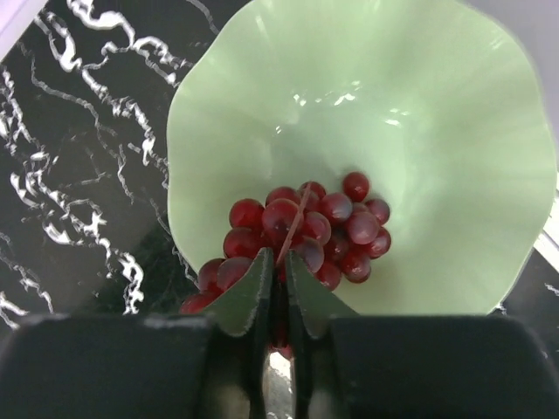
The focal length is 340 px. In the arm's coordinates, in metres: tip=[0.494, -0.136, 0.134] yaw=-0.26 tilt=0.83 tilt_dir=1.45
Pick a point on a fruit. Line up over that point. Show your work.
Fruit: at (245, 214)
Spot straight below the gripper: (278, 257)
Error right in the picture ≈ -0.025 m
Error up in the picture ≈ 0.017 m
Picture right, in the arm's axes = (cos(yaw), sin(yaw)) = (cos(-0.26), sin(-0.26)) = (0.966, -0.257)
Picture up, in the arm's axes = (-sin(yaw), cos(yaw)) = (0.257, 0.966)
Move = error right × picture right + error up × picture up = -0.025 × (0.966, -0.257) + 0.017 × (0.257, 0.966) = (-0.020, 0.023) m
New position = tip + move = (0.494, -0.136) + (-0.020, 0.023) = (0.474, -0.113) m
Distance to move = √((-0.020)² + 0.023²) = 0.030 m
Lined up already (within 0.02 m)? 0.030 ≥ 0.02, so no
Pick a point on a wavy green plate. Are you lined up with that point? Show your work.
Wavy green plate: at (414, 93)
Spot straight below the gripper: (278, 257)
Error right in the picture ≈ 0.075 m
Error up in the picture ≈ 0.094 m
Picture right, in the arm's axes = (cos(yaw), sin(yaw)) = (cos(-0.26), sin(-0.26)) = (0.966, -0.257)
Picture up, in the arm's axes = (-sin(yaw), cos(yaw)) = (0.257, 0.966)
Move = error right × picture right + error up × picture up = 0.075 × (0.966, -0.257) + 0.094 × (0.257, 0.966) = (0.097, 0.072) m
New position = tip + move = (0.494, -0.136) + (0.097, 0.072) = (0.591, -0.064) m
Distance to move = √(0.097² + 0.072²) = 0.121 m
Lined up (within 0.02 m)? 0.121 ≥ 0.02, so no
